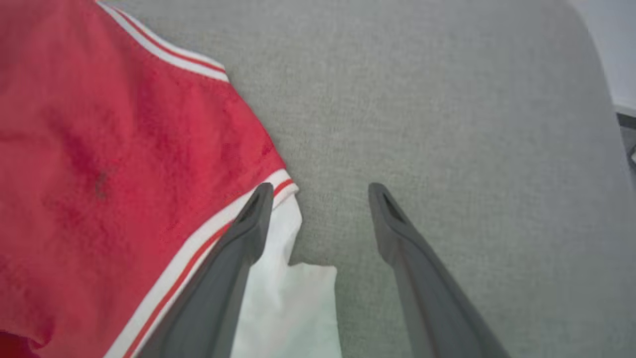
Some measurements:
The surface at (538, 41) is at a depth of twenty-two centimetres.
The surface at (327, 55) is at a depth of nineteen centimetres.
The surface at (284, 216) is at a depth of fifteen centimetres.
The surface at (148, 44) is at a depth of eighteen centimetres.
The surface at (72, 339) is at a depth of thirteen centimetres.
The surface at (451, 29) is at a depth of twenty-two centimetres.
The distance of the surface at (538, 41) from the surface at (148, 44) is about thirty-five centimetres.
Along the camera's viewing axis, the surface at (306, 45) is nineteen centimetres out.
